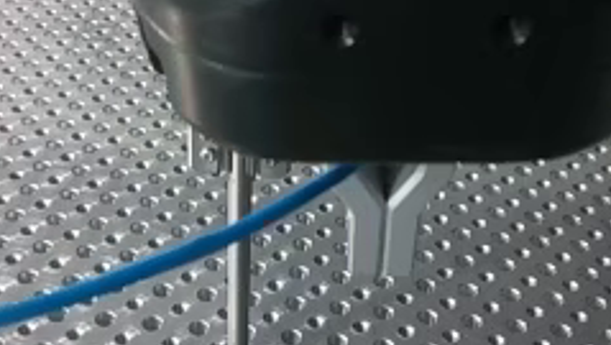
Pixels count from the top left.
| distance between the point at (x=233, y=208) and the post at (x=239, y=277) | 32 millimeters. |
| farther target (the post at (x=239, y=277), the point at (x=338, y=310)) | The point at (x=338, y=310). |
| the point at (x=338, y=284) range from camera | 356 millimeters. |
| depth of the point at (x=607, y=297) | 361 millimeters. |
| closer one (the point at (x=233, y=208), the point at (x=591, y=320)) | The point at (x=233, y=208). |
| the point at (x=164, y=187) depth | 405 millimeters. |
